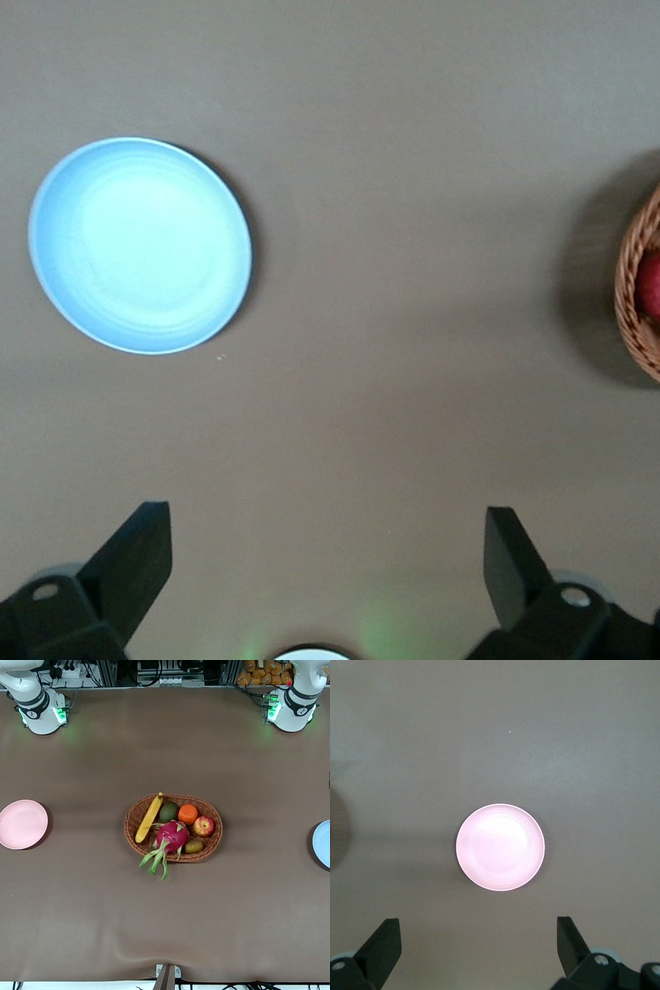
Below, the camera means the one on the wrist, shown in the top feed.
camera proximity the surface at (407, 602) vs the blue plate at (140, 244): the blue plate at (140, 244)
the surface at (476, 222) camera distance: 19.9 inches
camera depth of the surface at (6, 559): 24.5 inches
